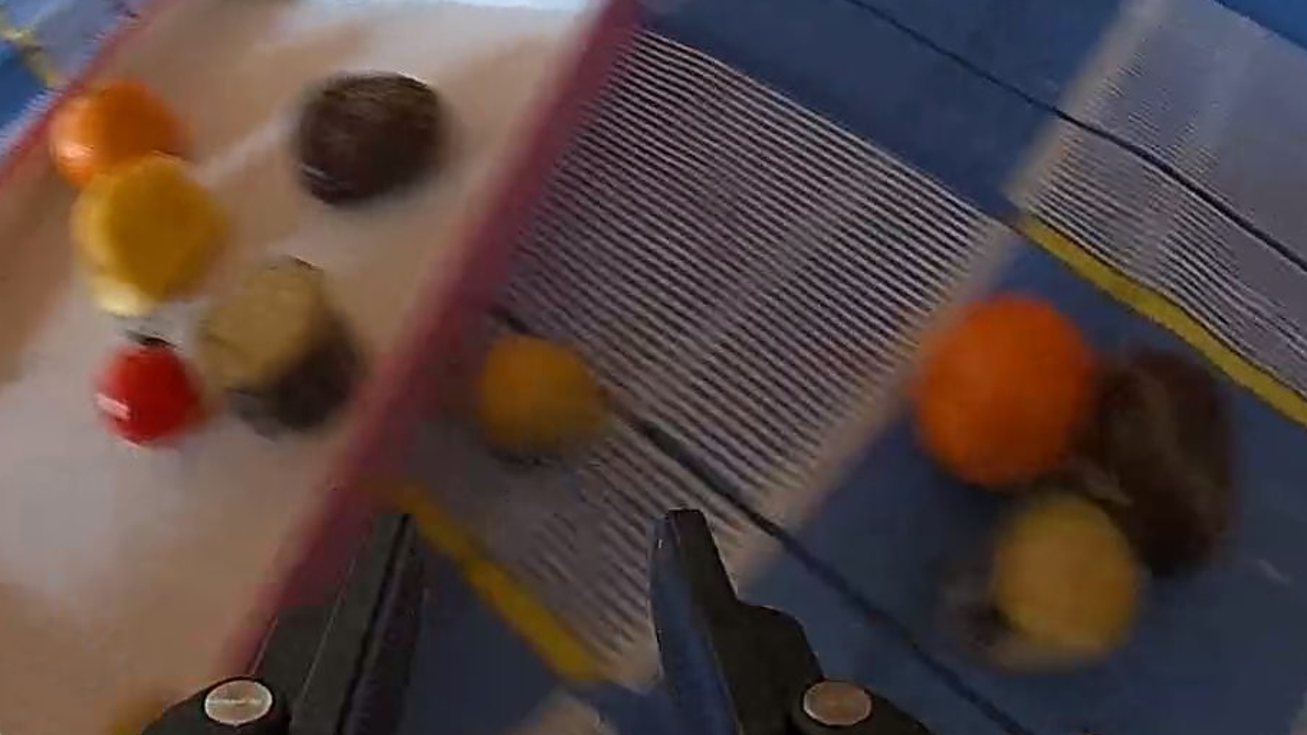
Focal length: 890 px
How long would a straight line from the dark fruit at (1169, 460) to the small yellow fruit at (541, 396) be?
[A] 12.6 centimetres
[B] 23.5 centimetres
A
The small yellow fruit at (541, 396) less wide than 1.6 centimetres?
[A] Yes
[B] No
B
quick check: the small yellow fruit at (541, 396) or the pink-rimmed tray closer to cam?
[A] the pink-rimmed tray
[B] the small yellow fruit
B
